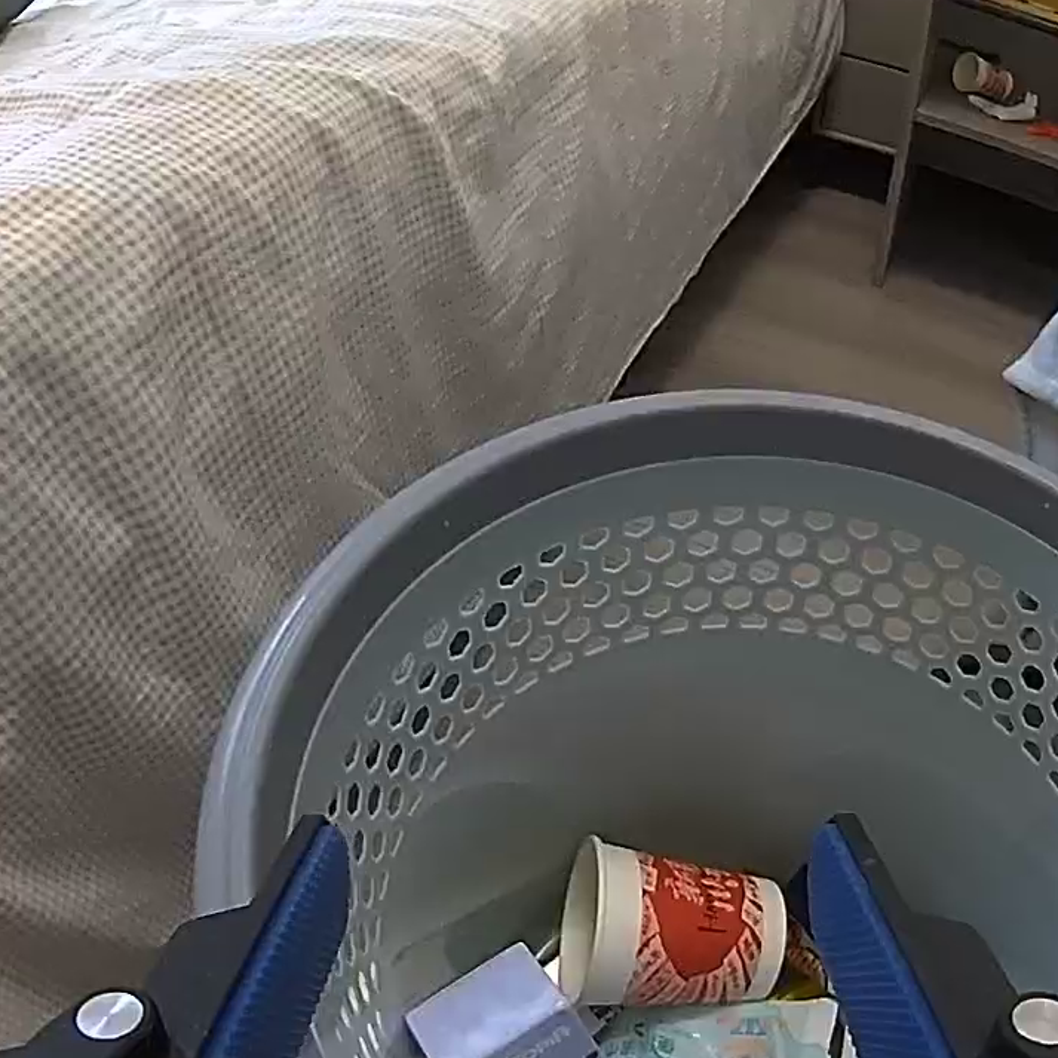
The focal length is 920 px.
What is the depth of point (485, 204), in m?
0.523
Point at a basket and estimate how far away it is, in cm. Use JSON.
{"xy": [692, 623], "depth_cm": 31.0}
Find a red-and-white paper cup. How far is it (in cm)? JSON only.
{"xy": [659, 931], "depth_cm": 32.9}
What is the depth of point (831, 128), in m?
1.397
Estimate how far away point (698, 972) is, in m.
0.332
